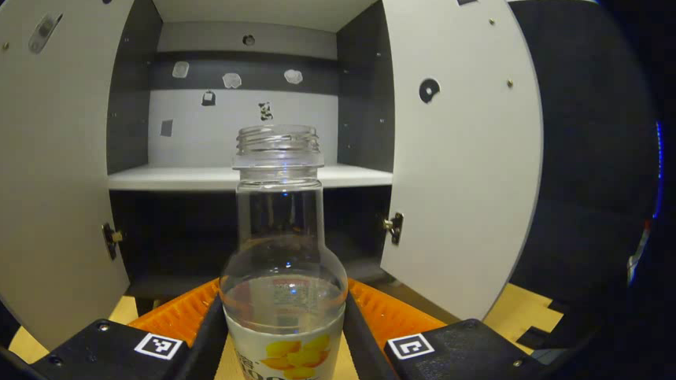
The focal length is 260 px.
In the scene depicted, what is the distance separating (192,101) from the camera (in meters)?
0.477

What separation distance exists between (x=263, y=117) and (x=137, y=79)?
1.025ft

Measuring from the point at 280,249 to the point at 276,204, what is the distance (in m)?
0.024

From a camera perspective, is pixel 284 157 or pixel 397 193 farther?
pixel 397 193

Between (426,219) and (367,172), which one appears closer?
(426,219)

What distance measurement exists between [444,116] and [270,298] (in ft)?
1.052

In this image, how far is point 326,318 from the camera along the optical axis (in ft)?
0.350

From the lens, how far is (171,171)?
362 mm

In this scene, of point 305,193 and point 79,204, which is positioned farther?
point 79,204

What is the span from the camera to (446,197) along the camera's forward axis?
12.51 inches

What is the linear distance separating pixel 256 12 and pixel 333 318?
26.65 inches

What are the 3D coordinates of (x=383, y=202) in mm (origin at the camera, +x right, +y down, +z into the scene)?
(85, 27, 462)

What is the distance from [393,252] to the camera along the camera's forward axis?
419 millimetres

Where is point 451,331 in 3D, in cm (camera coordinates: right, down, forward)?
(5.0, 6.5, 8.1)

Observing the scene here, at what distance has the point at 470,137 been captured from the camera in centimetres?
27.5

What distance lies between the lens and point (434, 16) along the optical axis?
276 mm

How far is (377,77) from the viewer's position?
17.97 inches

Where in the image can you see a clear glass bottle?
[284, 278]
